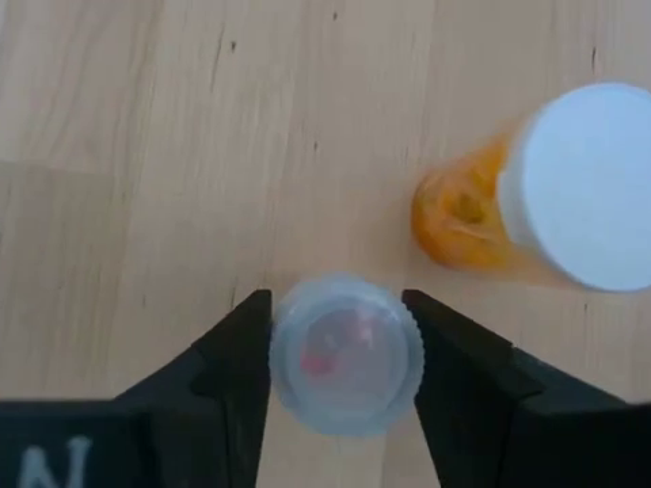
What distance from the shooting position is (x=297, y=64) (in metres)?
0.151

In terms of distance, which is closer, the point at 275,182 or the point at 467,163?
the point at 467,163

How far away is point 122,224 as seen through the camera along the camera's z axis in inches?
5.38

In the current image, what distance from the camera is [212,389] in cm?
6.1

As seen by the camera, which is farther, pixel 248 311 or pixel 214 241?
pixel 214 241

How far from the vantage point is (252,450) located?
8.0 centimetres

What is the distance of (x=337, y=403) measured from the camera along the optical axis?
89 mm

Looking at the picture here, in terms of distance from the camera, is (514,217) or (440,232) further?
(440,232)

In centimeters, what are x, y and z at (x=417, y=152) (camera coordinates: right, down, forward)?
(3.2, -3.3, 15.8)

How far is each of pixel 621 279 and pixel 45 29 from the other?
0.575 ft

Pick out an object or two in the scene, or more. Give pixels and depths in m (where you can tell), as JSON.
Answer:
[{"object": "orange white-capped bottle", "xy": [570, 197], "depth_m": 0.094}, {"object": "small clear plastic pill bottle", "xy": [346, 355]}]

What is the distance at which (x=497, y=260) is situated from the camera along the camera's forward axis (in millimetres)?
115

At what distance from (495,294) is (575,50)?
100 millimetres

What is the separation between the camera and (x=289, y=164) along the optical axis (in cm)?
14.9

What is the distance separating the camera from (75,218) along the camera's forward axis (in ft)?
0.439

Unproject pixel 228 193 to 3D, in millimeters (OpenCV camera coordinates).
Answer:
(-32, -17, 144)

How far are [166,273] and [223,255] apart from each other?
0.063 ft

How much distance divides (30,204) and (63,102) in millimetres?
34
